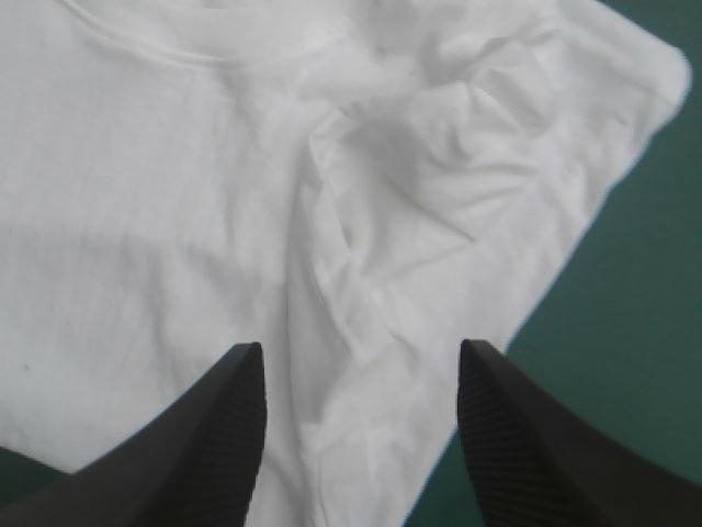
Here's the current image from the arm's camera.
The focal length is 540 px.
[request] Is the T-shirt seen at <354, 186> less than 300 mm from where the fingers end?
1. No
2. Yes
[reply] 2
